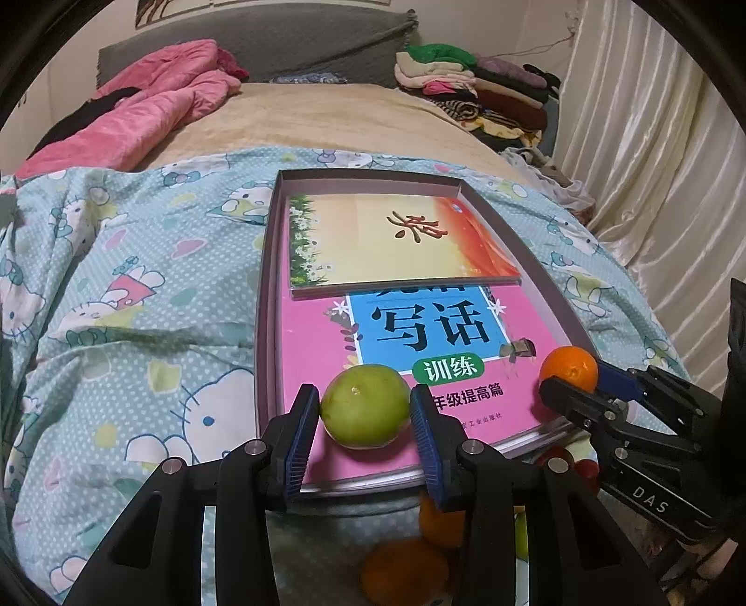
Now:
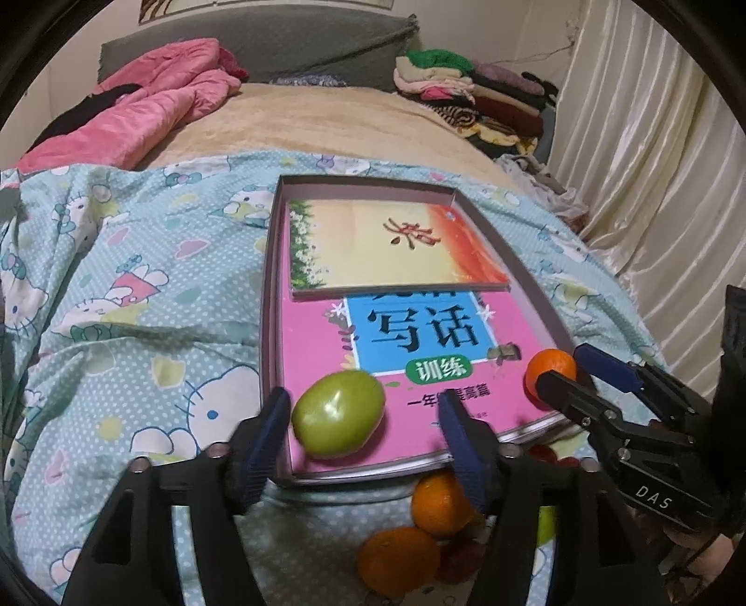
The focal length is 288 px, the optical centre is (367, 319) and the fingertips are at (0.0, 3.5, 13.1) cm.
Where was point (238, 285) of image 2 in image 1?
[236, 284]
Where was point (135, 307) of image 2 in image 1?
[130, 310]
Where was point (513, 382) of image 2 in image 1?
[528, 380]
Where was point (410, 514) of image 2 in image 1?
[418, 525]
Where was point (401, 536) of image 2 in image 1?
[404, 548]
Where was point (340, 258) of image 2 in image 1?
[342, 253]
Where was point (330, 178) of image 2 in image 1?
[332, 171]
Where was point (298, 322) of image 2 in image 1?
[298, 321]
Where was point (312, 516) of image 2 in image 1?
[313, 528]
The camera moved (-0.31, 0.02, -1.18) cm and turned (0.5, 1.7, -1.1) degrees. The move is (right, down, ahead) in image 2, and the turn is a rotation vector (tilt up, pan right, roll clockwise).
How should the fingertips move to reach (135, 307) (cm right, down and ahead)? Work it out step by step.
In image 1: (130, 310)
Lens distortion: too large to triangulate
Depth by eye ≈ 16.1 cm
Right of the camera ≈ -17.0 cm
Down from the camera ≈ -0.9 cm
From the fingertips = (right, down, depth) - fingertips = (-17.0, -0.9, 16.1) - (0.0, 3.5, 13.1) = (-17.0, -4.4, 3.0) cm
Between the fingers? no
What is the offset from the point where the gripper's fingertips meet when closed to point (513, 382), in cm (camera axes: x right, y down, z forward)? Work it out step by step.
In image 1: (528, 380)
Lens distortion: too large to triangulate
Depth by eye ≈ 19.1 cm
Right of the camera ≈ 10.9 cm
Down from the camera ≈ 4.7 cm
From the fingertips = (right, down, depth) - fingertips = (10.9, 4.7, 19.1) - (0.0, 3.5, 13.1) = (10.9, 1.2, 6.0) cm
Between the fingers? no
